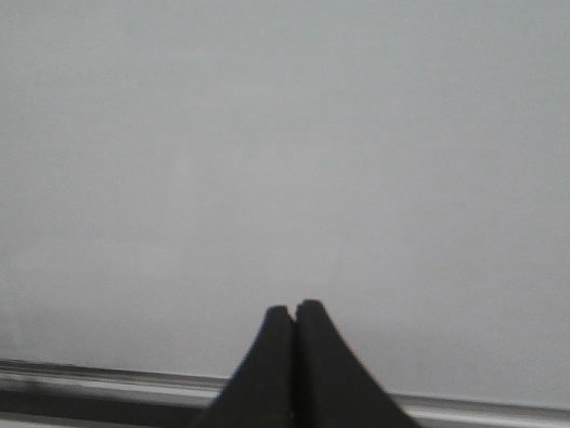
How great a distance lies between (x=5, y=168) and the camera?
10.99 inches

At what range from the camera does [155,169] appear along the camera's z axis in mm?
258

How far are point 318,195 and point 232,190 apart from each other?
0.041 m

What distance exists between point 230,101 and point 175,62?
30mm

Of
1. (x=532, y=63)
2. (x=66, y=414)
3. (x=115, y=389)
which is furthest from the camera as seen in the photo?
(x=66, y=414)

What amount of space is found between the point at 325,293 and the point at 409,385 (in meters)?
0.063

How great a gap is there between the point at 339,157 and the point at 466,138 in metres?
0.054

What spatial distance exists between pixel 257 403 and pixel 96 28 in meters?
0.214

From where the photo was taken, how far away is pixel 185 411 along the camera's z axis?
12.25 inches

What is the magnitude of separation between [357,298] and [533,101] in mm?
117

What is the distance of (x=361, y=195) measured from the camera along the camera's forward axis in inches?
9.32

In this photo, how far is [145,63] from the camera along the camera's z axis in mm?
241

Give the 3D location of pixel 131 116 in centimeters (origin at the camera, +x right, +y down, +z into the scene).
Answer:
(-7.2, -4.6, 25.1)

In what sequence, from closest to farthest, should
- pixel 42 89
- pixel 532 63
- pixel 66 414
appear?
pixel 532 63 → pixel 42 89 → pixel 66 414

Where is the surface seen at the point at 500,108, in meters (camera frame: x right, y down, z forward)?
(0.087, -0.042, 0.212)

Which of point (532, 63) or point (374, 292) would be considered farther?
point (374, 292)

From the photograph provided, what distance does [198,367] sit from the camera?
0.970ft

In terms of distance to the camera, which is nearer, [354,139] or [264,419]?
[264,419]

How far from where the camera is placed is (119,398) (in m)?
0.315

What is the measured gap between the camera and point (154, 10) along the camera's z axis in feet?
0.761

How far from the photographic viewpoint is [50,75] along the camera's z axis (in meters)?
0.255

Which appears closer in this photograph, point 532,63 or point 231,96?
point 532,63

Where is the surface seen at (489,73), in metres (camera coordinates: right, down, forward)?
(0.082, -0.056, 0.209)
